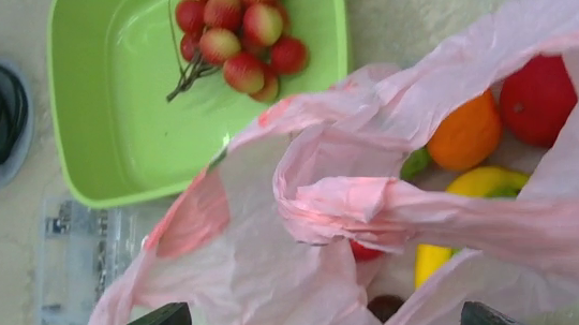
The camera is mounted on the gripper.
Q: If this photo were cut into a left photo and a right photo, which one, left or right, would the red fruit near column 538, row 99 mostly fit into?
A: Right
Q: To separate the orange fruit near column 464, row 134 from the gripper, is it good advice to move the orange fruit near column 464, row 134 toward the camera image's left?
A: No
